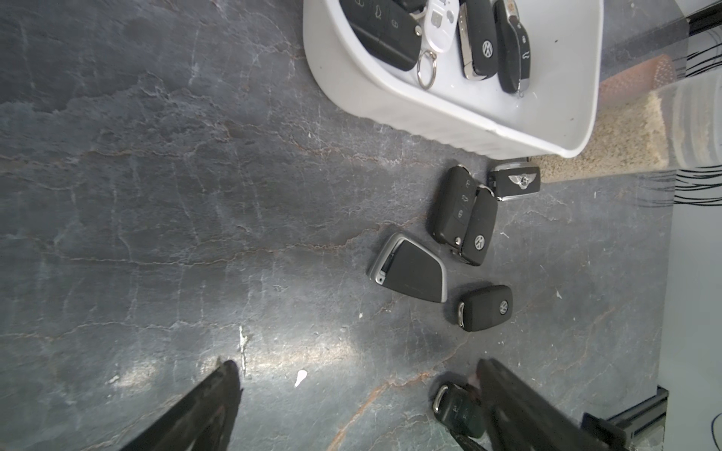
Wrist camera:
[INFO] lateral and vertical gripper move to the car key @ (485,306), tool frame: right by 118 millimetres; down by 78 millimetres
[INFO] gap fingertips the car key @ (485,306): 183 millimetres
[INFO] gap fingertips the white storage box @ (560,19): 318 millimetres
